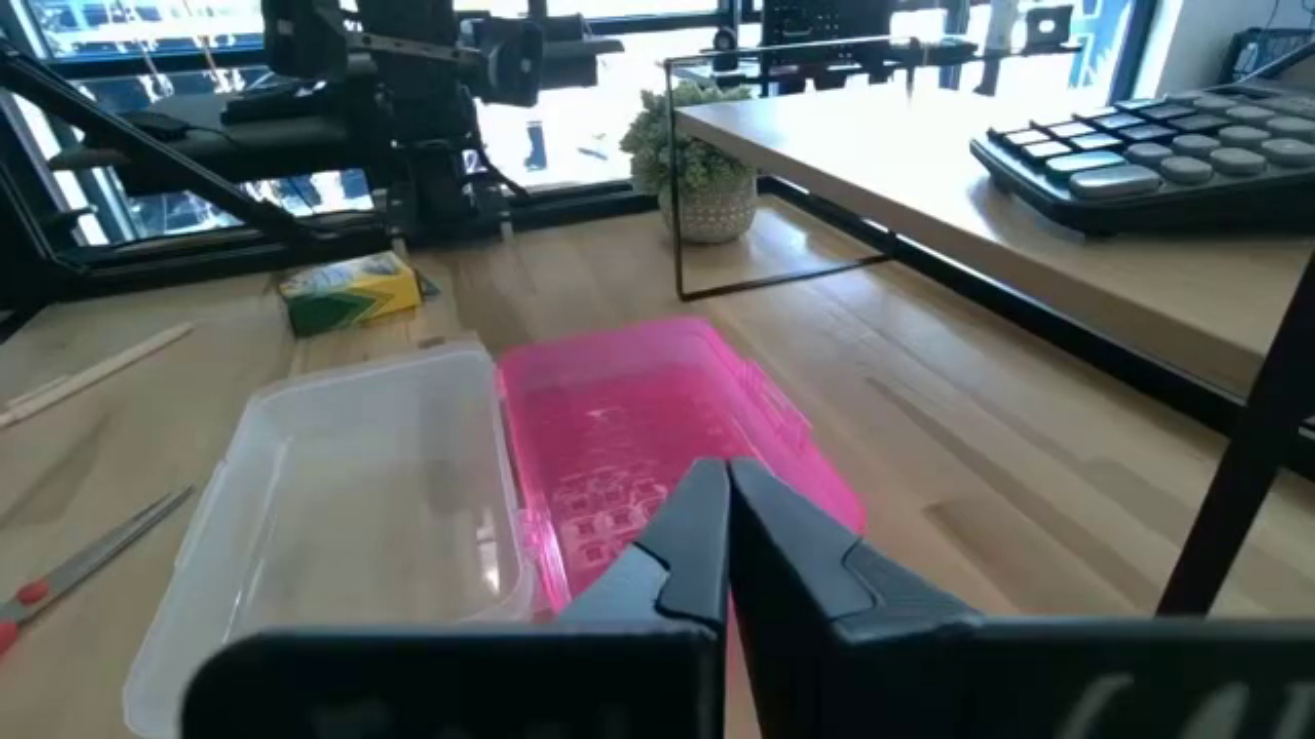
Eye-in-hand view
1. Does the red-handled scissors come after or before the image centre in a left-to-right scan?
before
2. If the photo were flipped vertically, which side would the red-handled scissors be on, right or left?
left
3. Panning which way, right or left, would be sensible if you want the box at pixel column 340, row 294 centred in the shot?
left
4. Which half of the photo should I crop off to keep the box at pixel column 340, row 294, left or right?
right
